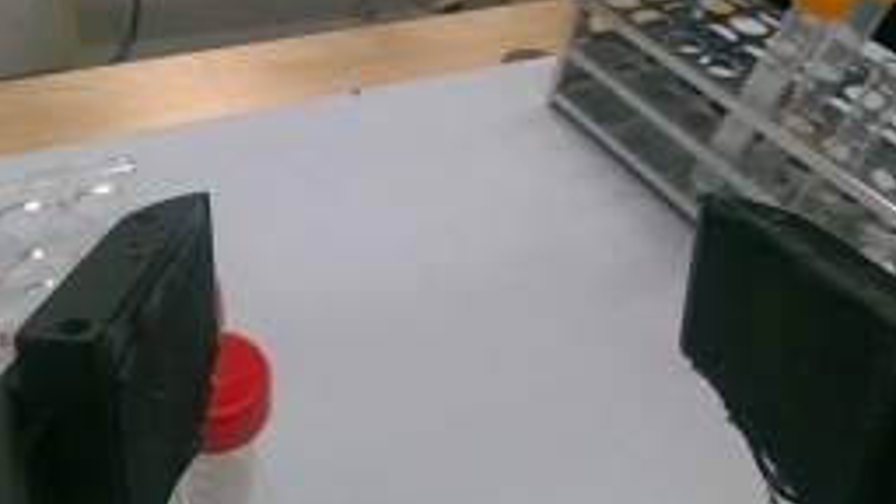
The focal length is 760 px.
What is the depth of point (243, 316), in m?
0.311
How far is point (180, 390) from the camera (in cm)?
8.6
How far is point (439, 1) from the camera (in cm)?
205.6
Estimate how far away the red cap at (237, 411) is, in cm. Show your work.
Physical size ≈ 2.0 cm
Edge pixels: (230, 450), (251, 340)
Size in pixels = √((251 − 230)² + (450 − 340)²) = 112 px
Distance from the camera = focal length × physical size ÷ size in pixels = 760 × 2.0 ÷ 112 = 13.6 cm
